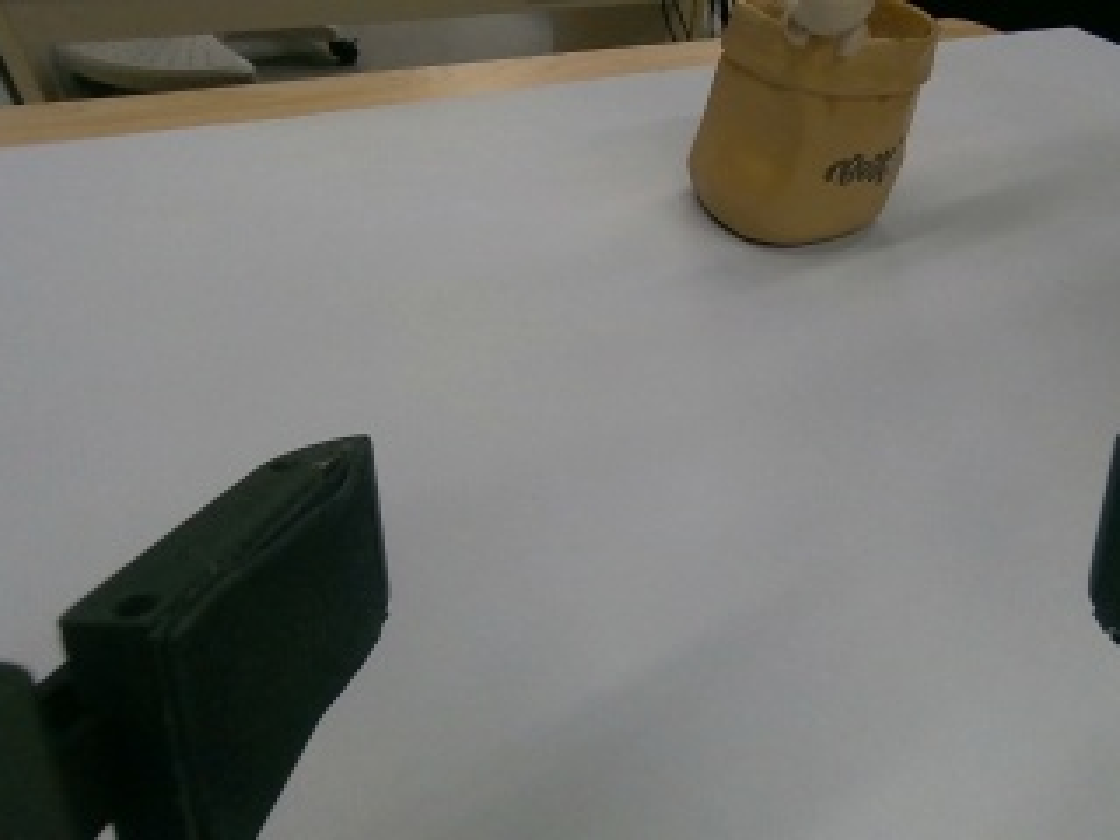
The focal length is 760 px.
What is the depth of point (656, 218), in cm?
30.4
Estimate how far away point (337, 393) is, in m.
0.213
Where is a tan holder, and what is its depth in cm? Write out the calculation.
Position in the image: (810, 134)
Edge pixels: (710, 89), (903, 142)
Size in the image = sqrt((903 - 710)**2 + (142 - 89)**2) = 200 px
Physical size ~ 7.5 cm
Distance from the camera = focal length * physical size / size in the image = 760 * 7.5 / 200 = 28.5 cm
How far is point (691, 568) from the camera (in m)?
0.183
